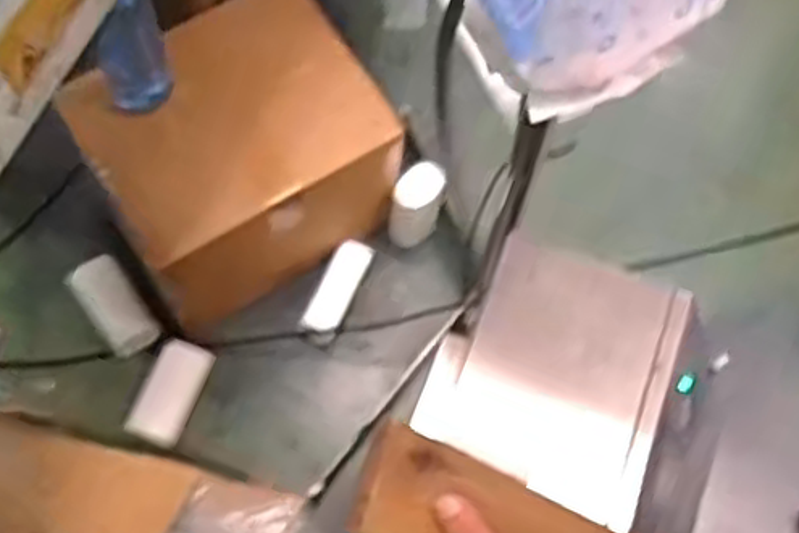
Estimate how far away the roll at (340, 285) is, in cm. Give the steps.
Opposite edges: (361, 241), (312, 339)
Physical size ~ 14.5 cm
Apparent size = sqrt((361 - 312)**2 + (339 - 241)**2) = 110 px
Focal length ~ 980 px
Depth = focal length * physical size / apparent size = 980 * 14.5 / 110 = 129.2 cm
